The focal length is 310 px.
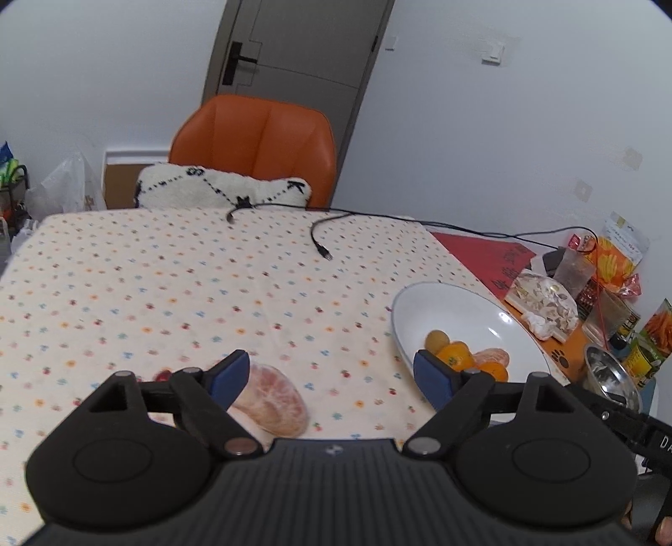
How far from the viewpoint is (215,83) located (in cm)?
122.4

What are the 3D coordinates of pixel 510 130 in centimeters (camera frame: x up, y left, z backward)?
(51.0, -60.0, -85.2)

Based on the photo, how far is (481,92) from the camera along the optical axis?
36.21 inches

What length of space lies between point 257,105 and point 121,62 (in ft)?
3.080

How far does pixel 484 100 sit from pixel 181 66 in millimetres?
1346

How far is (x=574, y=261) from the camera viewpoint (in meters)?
0.454

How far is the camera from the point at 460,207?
1.088 m

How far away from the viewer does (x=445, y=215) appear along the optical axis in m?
1.153

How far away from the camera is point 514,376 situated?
1.002 ft

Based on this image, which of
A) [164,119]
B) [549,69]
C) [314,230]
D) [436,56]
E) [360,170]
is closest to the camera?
[314,230]

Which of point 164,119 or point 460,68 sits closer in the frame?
point 460,68

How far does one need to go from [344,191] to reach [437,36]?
1.042 metres

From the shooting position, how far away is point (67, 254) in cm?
27.4

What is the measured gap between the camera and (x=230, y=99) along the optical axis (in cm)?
76.6

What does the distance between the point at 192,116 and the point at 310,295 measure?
0.716 meters

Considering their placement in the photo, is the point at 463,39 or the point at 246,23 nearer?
the point at 463,39

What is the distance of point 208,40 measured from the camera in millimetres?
1073

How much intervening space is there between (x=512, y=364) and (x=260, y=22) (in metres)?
1.664

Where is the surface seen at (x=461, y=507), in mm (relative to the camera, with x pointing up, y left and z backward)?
(-39, -22, -40)

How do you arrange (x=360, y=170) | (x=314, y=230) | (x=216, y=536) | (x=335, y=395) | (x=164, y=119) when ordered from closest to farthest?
(x=216, y=536)
(x=335, y=395)
(x=314, y=230)
(x=164, y=119)
(x=360, y=170)

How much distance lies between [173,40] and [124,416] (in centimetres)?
164.8

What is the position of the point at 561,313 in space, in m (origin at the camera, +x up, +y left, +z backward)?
(-0.053, -0.370, -0.410)

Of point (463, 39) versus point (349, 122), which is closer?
point (463, 39)
